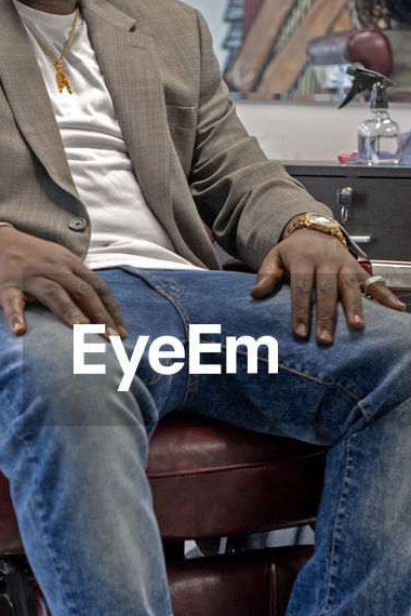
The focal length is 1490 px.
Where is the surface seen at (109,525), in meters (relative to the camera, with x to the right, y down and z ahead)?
(-0.11, 0.24, 1.66)

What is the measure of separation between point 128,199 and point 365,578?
0.75 metres

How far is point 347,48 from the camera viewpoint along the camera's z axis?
330 centimetres

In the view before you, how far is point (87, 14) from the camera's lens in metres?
2.42

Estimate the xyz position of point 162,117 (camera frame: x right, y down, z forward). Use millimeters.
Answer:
(-68, -301, 2364)

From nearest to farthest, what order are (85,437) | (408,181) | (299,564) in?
(85,437), (299,564), (408,181)

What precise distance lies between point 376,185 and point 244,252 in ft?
2.25

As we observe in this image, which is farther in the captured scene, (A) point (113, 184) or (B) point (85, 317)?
(A) point (113, 184)

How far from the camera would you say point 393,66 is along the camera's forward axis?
3283 mm

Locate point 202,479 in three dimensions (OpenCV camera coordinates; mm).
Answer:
(-3, 219, 1905)

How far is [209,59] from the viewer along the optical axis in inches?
99.7

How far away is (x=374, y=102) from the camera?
3144mm

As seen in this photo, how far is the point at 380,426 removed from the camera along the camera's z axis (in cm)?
188

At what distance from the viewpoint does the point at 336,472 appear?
6.21ft

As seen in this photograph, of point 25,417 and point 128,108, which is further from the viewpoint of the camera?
point 128,108

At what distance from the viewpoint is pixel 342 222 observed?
2970 millimetres

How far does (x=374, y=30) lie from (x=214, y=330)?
4.75ft

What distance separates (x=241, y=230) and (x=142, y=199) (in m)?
0.16

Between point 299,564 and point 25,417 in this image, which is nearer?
point 25,417

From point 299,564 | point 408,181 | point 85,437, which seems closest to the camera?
point 85,437

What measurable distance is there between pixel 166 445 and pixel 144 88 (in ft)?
2.31

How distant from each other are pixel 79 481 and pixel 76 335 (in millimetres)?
200

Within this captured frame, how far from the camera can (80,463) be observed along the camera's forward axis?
1.66 metres
